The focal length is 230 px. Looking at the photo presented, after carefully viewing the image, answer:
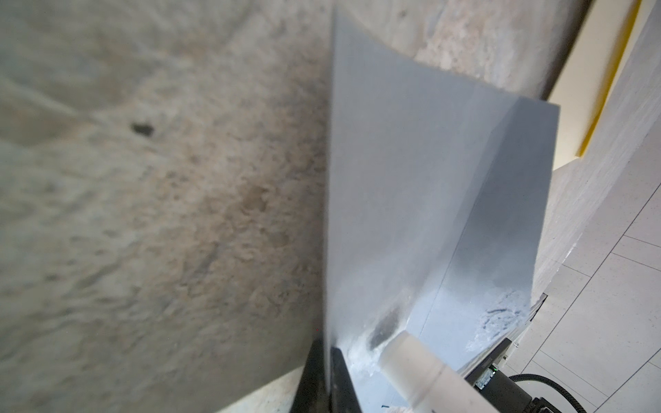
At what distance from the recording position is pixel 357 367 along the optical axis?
0.386 feet

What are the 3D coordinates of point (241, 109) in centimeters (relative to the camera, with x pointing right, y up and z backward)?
(-1.5, 2.0, -4.5)

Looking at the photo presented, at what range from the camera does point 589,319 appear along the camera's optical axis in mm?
506

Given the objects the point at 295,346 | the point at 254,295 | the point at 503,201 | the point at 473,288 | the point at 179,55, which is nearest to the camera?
the point at 179,55

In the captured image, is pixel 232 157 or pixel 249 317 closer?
pixel 232 157

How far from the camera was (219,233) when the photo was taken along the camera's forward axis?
0.174 ft

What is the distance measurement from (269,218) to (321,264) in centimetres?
2.6

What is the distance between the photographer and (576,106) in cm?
12.8

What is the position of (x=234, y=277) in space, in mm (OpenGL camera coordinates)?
(-22, -14, -60)

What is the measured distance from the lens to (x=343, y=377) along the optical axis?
7.5 cm

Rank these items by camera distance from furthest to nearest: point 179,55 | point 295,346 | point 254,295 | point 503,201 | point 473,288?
point 473,288 > point 503,201 > point 295,346 > point 254,295 > point 179,55

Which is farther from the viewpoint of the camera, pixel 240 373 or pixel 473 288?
pixel 473 288

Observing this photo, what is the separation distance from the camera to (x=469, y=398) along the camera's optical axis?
9.0cm

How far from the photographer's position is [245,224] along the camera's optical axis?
5.6cm

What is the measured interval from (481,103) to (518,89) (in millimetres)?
28

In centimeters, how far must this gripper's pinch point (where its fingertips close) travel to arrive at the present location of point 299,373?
1.1

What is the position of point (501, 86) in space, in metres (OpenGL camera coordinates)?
(0.069, 0.047, -0.087)

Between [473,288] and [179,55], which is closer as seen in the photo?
[179,55]

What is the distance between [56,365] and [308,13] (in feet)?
0.27

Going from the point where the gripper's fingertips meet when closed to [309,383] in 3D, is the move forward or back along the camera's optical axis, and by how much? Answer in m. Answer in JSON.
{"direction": "back", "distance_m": 0.022}

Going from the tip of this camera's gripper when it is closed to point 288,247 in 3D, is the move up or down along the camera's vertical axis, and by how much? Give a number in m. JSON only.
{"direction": "up", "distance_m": 0.043}

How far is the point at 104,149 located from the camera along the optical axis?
0.04m

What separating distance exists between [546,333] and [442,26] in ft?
2.62

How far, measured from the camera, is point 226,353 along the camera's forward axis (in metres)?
0.07

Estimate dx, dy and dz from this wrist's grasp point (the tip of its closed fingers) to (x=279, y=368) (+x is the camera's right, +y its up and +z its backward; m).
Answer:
(-0.014, -0.001, 0.007)

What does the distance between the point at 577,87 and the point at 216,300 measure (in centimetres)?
18.7

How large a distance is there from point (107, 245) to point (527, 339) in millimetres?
865
